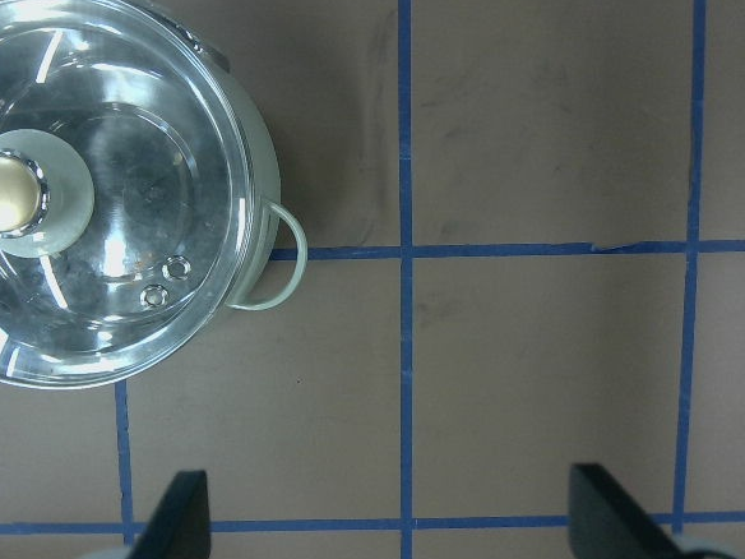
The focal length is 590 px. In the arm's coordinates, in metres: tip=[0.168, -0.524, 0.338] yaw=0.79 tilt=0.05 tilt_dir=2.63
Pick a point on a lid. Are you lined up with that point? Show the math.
Lid: pixel (91, 198)
Spot straight below the gripper: (360, 312)
Error right in the picture ≈ -0.153 m
Error up in the picture ≈ 0.088 m
Picture right, in the arm's axes = (cos(yaw), sin(yaw)) = (cos(0.79), sin(0.79)) = (0.704, 0.710)
Picture up, in the arm's axes = (-sin(yaw), cos(yaw)) = (-0.710, 0.704)
Move = error right · picture right + error up · picture up = -0.153 · (0.704, 0.710) + 0.088 · (-0.710, 0.704) = (-0.170, -0.047) m
Goal = tip + move = (0.168, -0.524) + (-0.170, -0.047) = (-0.002, -0.571) m
Length of the move = √((-0.170)² + (-0.047)²) = 0.176 m
Lined up (within 0.02 m)? 0.176 ≥ 0.02, so no
